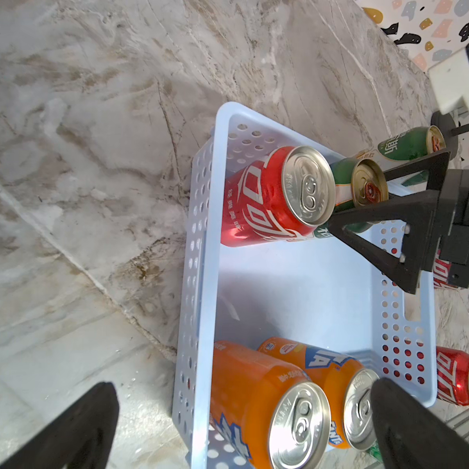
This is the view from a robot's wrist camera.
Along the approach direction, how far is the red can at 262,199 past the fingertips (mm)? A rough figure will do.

Approximately 113 mm.

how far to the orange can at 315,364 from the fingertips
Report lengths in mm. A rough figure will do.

Approximately 141 mm.

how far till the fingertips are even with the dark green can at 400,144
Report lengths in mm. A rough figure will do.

Approximately 270 mm.

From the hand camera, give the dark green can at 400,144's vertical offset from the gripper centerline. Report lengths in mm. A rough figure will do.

46 mm up.

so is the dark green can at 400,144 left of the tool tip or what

No.

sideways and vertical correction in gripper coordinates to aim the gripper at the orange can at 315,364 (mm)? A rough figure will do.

60 mm right, 92 mm down.

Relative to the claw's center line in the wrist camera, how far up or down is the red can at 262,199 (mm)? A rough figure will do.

32 mm up.

